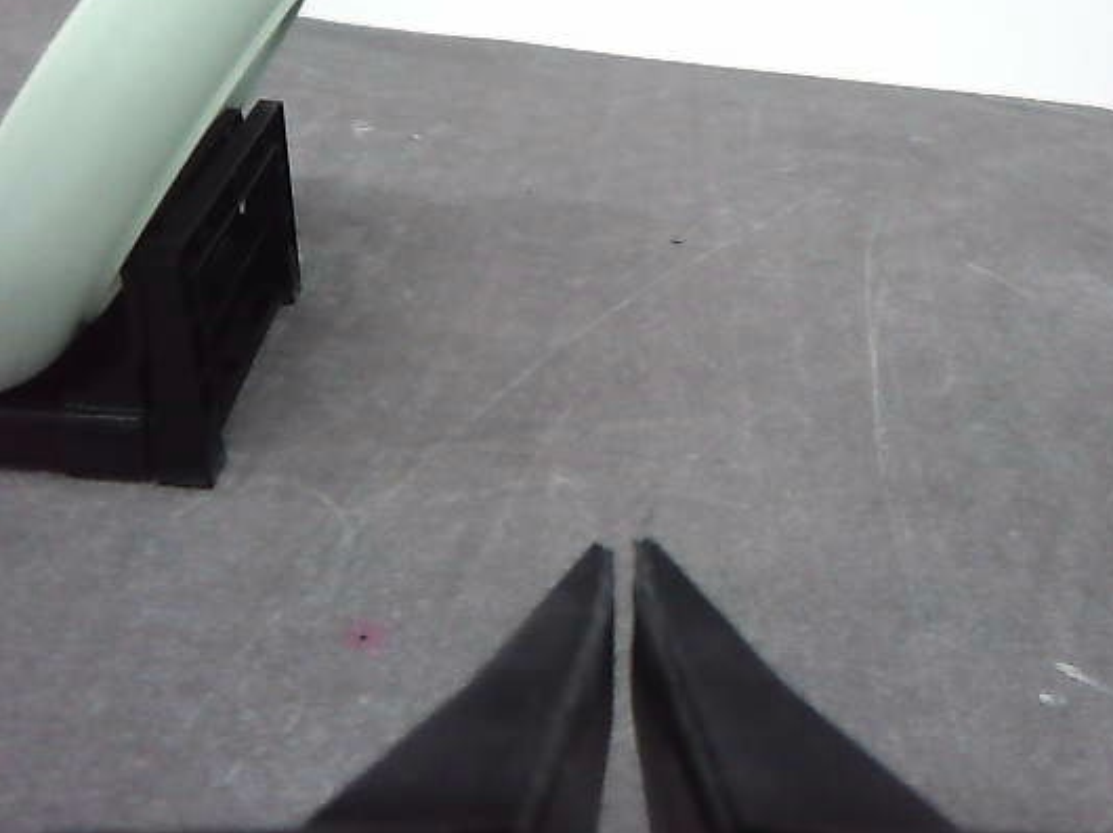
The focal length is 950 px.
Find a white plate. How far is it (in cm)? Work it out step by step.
Pixel: (166, 45)
Edge pixels: (38, 63), (184, 158)
Size in the image = √((184 - 38)² + (158 - 63)²) = 174 px
Physical size ≈ 4.0 cm
Depth = focal length × physical size / size in the image = 950 × 4.0 / 174 = 21.8 cm
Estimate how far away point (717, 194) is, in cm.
50.5
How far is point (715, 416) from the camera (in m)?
0.34
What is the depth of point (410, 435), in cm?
31.8
